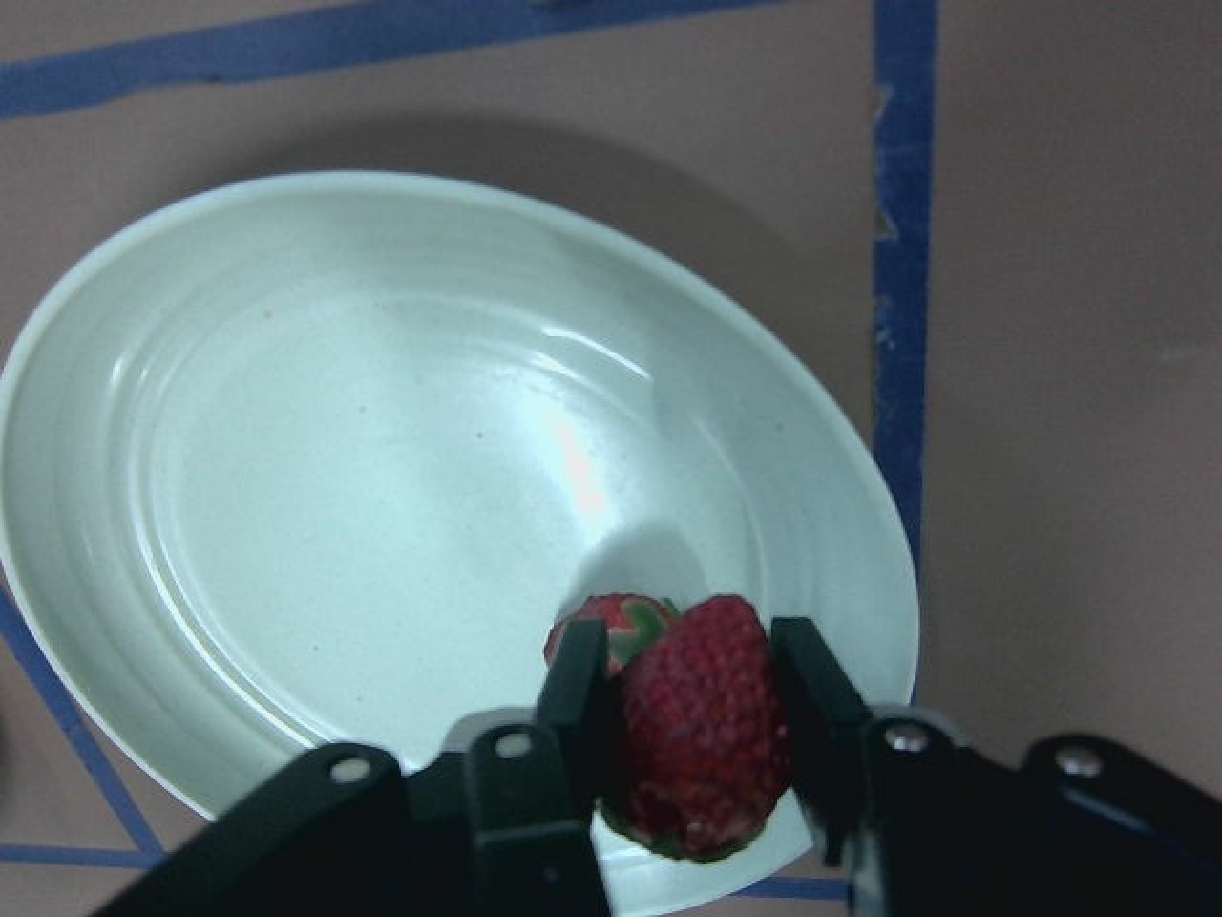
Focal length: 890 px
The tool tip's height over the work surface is 4.3 cm.
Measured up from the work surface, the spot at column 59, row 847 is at 0.0 cm.
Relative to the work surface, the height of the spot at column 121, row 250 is 1.6 cm.
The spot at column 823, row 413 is 1.7 cm above the work surface.
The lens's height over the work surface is 15.9 cm.
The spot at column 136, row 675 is 1.5 cm above the work surface.
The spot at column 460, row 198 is 1.6 cm above the work surface.
